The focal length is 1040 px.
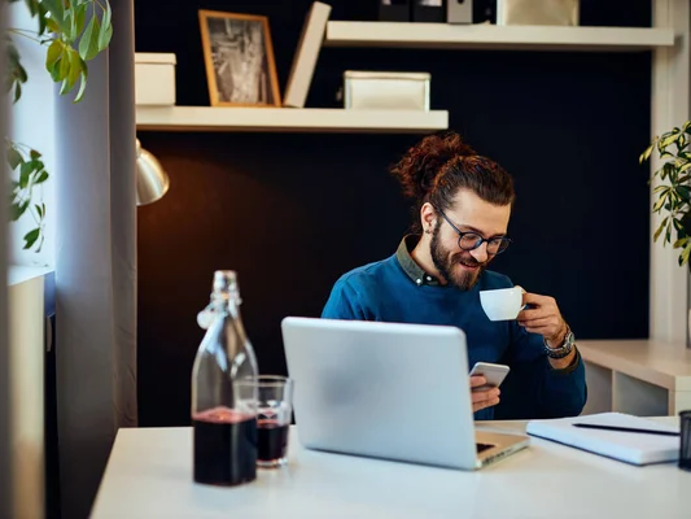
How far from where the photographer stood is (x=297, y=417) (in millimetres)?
1778

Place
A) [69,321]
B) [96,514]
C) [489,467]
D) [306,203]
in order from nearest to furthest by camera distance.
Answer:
[96,514]
[489,467]
[69,321]
[306,203]

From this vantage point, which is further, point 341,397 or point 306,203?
point 306,203

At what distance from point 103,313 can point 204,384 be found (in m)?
0.82

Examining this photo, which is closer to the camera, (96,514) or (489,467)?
(96,514)

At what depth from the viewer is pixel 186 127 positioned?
3639mm

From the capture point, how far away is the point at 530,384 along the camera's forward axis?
2.62 metres

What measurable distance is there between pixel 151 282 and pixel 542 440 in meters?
2.23

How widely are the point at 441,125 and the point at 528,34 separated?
1.53 ft

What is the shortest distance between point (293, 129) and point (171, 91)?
465mm

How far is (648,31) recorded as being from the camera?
12.4 ft

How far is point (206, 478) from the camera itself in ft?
5.03

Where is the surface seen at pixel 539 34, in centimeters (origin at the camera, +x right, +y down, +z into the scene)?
(69, -80, 372)

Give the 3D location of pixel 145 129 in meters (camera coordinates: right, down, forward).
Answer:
(-0.70, -0.46, 3.66)

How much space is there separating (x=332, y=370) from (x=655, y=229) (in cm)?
265

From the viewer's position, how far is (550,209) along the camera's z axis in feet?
13.3

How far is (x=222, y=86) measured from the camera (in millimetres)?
3624

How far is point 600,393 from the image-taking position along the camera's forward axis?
3.73 meters

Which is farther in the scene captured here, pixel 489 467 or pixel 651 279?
pixel 651 279

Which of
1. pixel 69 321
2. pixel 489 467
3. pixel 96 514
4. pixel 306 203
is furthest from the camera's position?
pixel 306 203

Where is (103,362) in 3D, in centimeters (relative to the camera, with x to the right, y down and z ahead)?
(-53, 23, 228)

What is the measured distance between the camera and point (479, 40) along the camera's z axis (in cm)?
370

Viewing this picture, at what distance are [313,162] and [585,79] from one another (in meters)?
1.11
